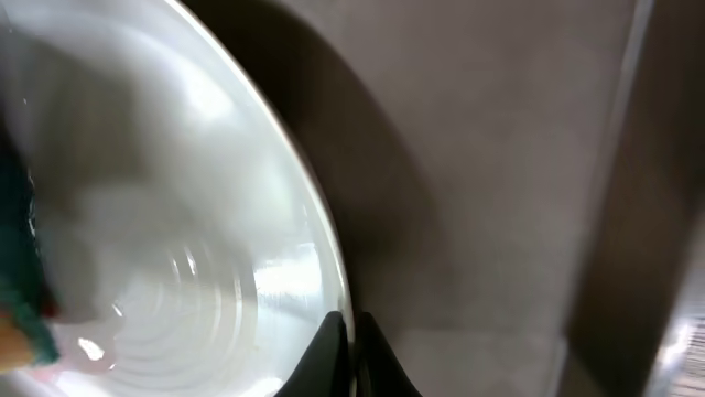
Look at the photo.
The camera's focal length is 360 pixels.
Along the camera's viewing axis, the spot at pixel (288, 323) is 10.7 cm out.
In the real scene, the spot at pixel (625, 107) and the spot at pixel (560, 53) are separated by 1.8 cm, point to point.
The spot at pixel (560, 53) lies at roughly 7.5 cm from the camera.
